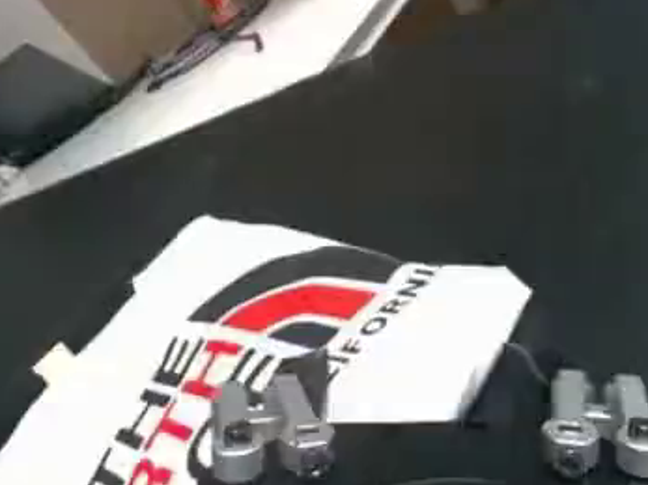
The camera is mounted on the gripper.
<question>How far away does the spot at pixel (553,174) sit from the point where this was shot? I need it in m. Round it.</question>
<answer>Around 0.29 m</answer>
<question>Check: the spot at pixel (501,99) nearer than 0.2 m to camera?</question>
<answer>No</answer>
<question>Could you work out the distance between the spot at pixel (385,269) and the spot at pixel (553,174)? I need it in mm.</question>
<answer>Around 96 mm</answer>
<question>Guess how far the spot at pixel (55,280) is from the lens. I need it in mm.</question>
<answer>Around 669 mm</answer>
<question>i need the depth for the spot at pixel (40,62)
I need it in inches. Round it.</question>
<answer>Around 55 in</answer>
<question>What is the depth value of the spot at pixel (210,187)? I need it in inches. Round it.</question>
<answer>Around 23 in</answer>
